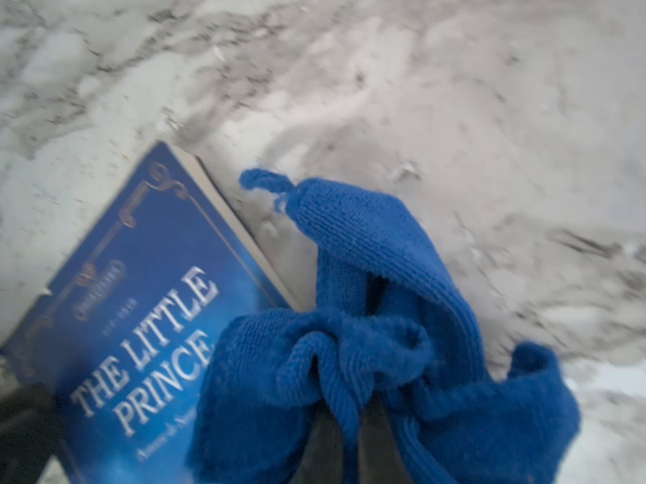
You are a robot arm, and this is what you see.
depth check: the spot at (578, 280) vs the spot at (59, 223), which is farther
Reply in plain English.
It's the spot at (59, 223).
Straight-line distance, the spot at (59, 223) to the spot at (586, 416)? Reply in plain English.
Just about 25.1 cm.
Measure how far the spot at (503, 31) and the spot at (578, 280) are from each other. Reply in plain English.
Approximately 8.9 cm.
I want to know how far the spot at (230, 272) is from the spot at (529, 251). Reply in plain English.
It's about 11.3 cm.
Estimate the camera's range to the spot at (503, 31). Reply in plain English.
The camera is 9.5 cm from the spot at (503, 31).
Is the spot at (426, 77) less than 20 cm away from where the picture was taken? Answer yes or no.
Yes
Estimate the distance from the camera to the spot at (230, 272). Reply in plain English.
Approximately 10.9 cm.
